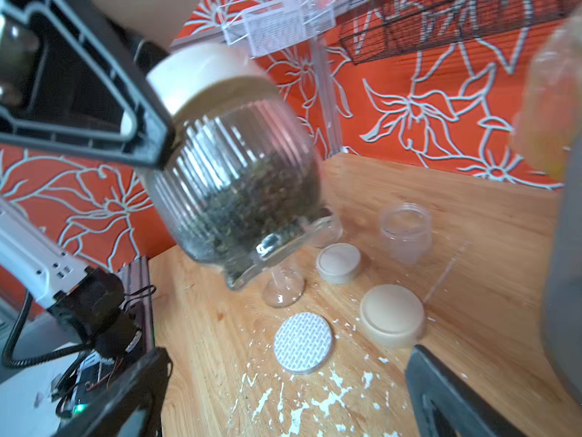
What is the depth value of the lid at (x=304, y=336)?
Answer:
14.0 inches
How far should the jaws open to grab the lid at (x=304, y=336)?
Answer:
3.3 inches
